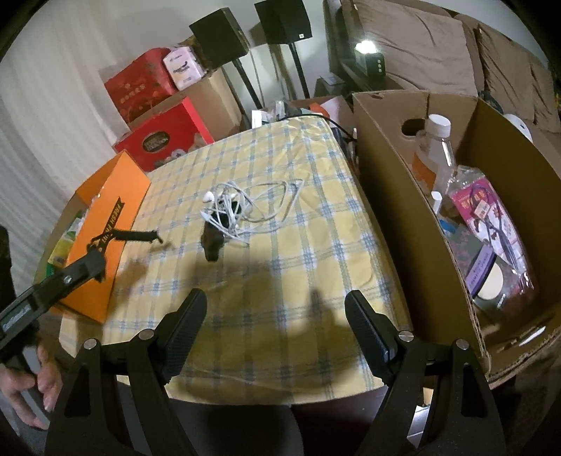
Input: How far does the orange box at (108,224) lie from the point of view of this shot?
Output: Around 10.0 inches.
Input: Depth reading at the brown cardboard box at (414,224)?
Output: Around 5.4 inches.
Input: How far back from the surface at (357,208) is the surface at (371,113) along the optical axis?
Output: Around 2.1 inches.
